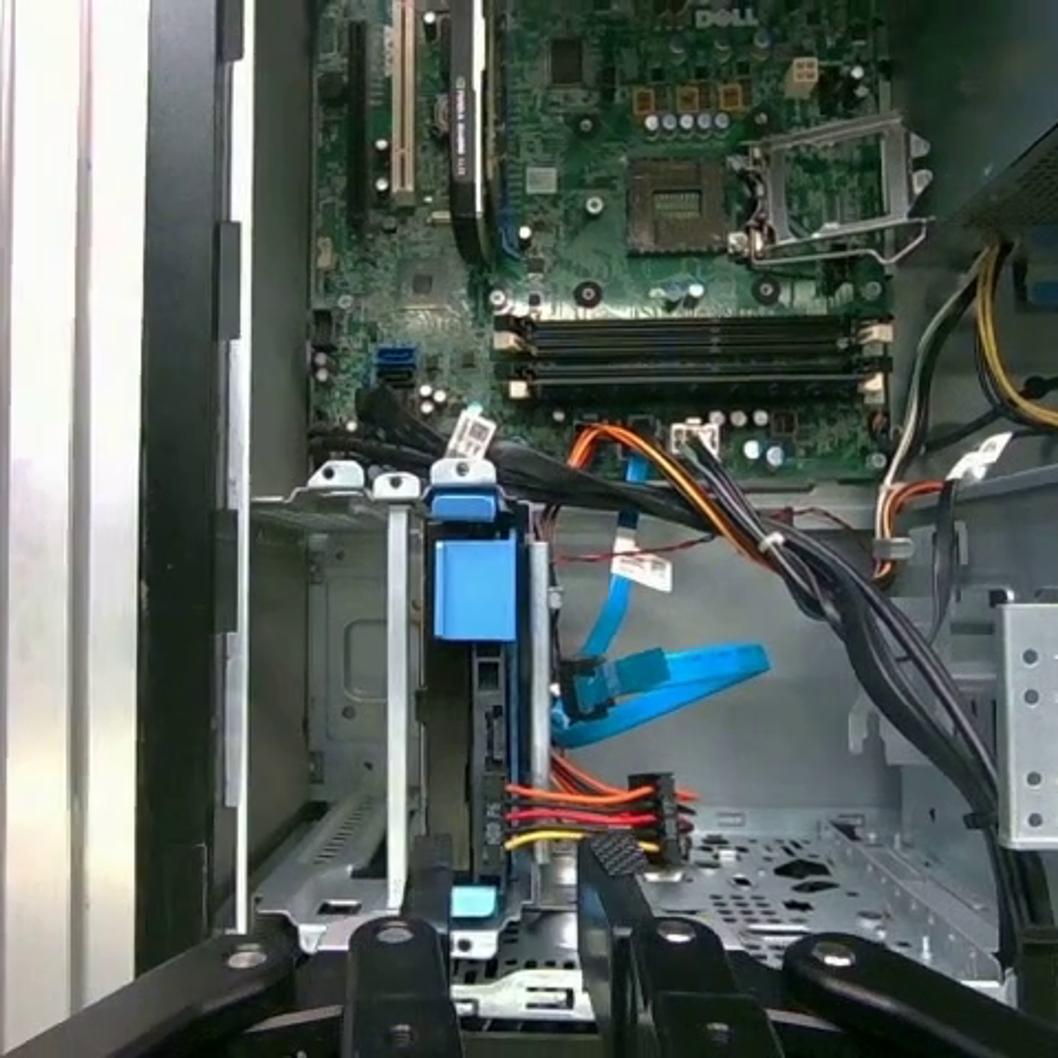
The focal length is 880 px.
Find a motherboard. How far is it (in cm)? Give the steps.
Position in the image: (543, 252)
Opposite edges: (316, 243), (891, 243)
Size in pixels = 891 - 316 = 575 px
Physical size ≈ 23.9 cm
Depth = focal length × physical size / size in pixels = 880 × 23.9 / 575 = 36.6 cm
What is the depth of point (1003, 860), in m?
0.235
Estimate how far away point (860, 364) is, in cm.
35.2
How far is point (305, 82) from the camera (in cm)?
37.7
